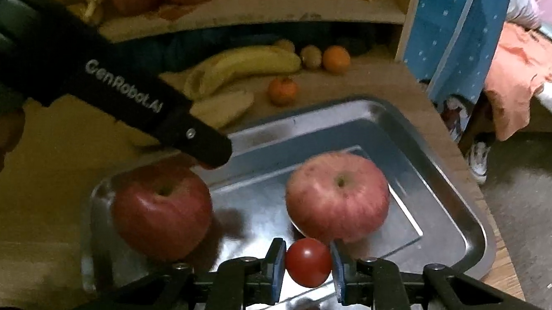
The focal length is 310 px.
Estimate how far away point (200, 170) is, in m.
0.251
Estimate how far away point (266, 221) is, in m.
0.227
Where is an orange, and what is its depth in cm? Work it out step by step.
Pixel: (335, 57)
Endpoints: (322, 59), (350, 59)
Span in pixels = 350 - 322 = 28 px
Real span ≈ 3.1 cm
Distance = focal length × real span / span in pixels = 310 × 3.1 / 28 = 34.3 cm
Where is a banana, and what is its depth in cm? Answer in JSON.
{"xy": [227, 66], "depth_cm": 30.6}
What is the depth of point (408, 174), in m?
0.258
